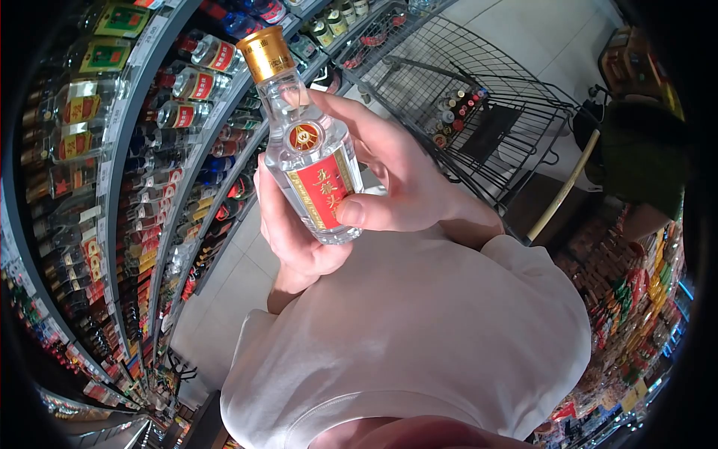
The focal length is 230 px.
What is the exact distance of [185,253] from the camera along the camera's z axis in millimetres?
1107

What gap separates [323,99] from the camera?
0.127 m

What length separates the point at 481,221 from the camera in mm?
271

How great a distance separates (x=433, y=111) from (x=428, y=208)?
88.7cm

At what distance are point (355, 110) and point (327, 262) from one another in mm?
135

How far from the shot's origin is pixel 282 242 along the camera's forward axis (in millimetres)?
186

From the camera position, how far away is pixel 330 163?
12.2cm

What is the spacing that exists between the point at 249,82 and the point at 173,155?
13.25 inches

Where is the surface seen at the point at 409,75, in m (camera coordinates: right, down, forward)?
(0.257, -0.645, 0.802)

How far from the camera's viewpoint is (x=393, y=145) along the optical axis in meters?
0.153

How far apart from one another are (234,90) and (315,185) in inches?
25.02

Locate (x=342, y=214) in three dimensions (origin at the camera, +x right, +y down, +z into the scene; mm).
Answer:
(-4, -7, 133)

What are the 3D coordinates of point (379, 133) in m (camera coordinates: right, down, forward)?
(0.020, -0.063, 0.146)

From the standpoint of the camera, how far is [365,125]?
0.141 metres

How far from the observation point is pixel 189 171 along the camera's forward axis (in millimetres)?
634

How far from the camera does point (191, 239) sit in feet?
3.542
